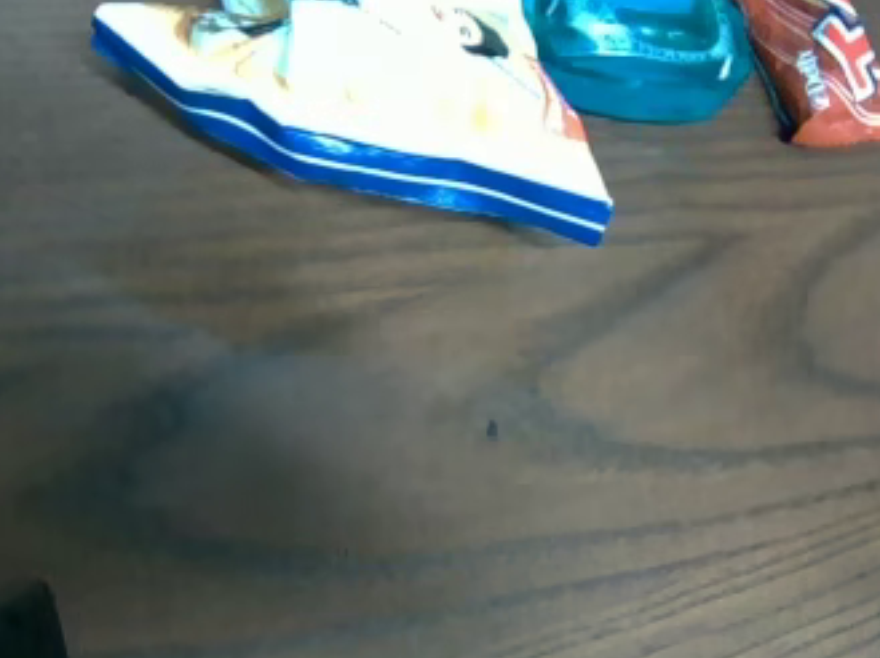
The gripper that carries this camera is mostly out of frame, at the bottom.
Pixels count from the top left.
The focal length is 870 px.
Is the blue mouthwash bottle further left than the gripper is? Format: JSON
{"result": false}
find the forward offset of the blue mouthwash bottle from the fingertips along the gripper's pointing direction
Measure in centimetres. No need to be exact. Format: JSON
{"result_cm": 21}
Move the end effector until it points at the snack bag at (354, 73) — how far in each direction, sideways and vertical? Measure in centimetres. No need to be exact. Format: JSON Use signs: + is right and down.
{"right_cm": -3, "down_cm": -3}
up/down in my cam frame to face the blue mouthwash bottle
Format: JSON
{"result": "up"}
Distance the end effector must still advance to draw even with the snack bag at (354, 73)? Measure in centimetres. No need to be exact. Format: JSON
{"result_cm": 15}
